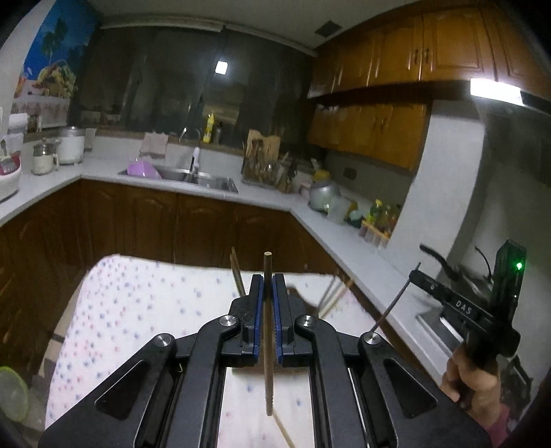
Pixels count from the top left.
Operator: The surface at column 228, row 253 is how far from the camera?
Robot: 142 centimeters.
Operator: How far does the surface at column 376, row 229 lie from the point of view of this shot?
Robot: 113 centimeters.
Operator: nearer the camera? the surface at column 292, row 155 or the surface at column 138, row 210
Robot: The surface at column 138, row 210.
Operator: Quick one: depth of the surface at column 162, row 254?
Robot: 130 centimeters.
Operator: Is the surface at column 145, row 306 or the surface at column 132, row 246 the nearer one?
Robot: The surface at column 145, row 306.
